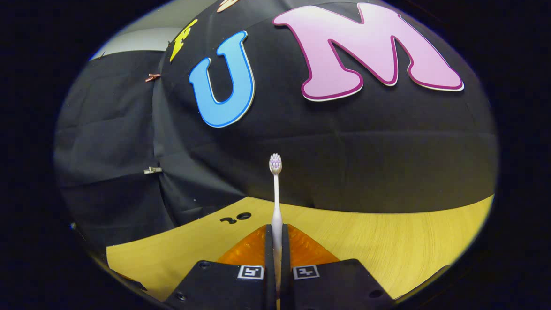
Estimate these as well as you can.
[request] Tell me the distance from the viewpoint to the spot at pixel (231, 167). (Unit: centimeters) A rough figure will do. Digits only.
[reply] 56
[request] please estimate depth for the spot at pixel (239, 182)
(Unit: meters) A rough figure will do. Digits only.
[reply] 0.58
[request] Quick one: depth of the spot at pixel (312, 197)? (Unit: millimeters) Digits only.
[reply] 417
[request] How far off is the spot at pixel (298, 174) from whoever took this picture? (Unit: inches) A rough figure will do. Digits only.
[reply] 16
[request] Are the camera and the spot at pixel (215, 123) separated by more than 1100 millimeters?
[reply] No.
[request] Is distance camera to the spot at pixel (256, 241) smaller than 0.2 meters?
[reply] Yes.
